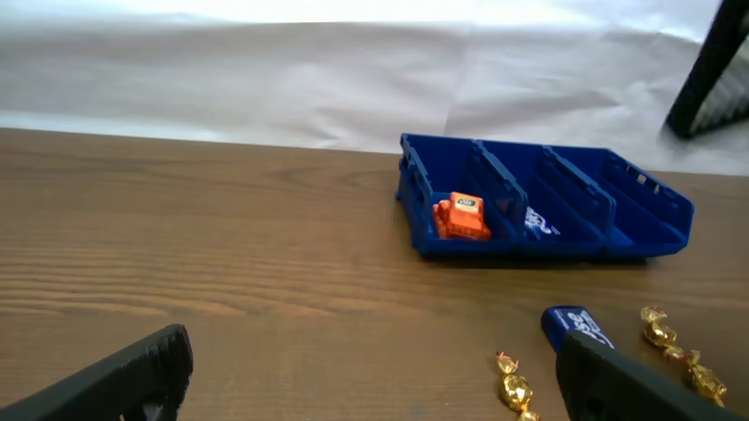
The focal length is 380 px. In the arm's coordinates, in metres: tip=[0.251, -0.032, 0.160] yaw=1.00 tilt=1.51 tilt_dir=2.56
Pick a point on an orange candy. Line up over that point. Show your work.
Orange candy: pixel (461, 216)
Where the gripper would land: below the picture
Offset right in the picture: about 0.097 m
Offset up in the picture: about 0.278 m
Picture right, in the arm's axes = (cos(yaw), sin(yaw)) = (cos(1.00), sin(1.00)) = (0.540, 0.841)
Picture up, in the arm's axes = (-sin(yaw), cos(yaw)) = (-0.841, 0.540)
Move = offset right * picture right + offset up * picture up = 0.097 * (0.540, 0.841) + 0.278 * (-0.841, 0.540) = (-0.181, 0.232) m
Goal = tip + move = (0.251, -0.032) + (-0.181, 0.232) = (0.070, 0.200) m
Length of the move = sqrt((-0.181)^2 + 0.232^2) = 0.294 m
Lined up already (within 0.02 m)? 0.294 >= 0.02, so no
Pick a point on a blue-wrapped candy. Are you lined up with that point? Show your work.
Blue-wrapped candy: pixel (541, 220)
Where the gripper would land: below the picture
Offset right in the picture: about 0.216 m
Offset up in the picture: about 0.346 m
Picture right, in the arm's axes = (cos(yaw), sin(yaw)) = (cos(1.00), sin(1.00)) = (0.540, 0.841)
Picture up, in the arm's axes = (-sin(yaw), cos(yaw)) = (-0.841, 0.540)
Move = offset right * picture right + offset up * picture up = 0.216 * (0.540, 0.841) + 0.346 * (-0.841, 0.540) = (-0.174, 0.368) m
Goal = tip + move = (0.251, -0.032) + (-0.174, 0.368) = (0.077, 0.336) m
Length of the move = sqrt((-0.174)^2 + 0.368^2) = 0.407 m
Lined up (within 0.02 m)? 0.407 >= 0.02, so no
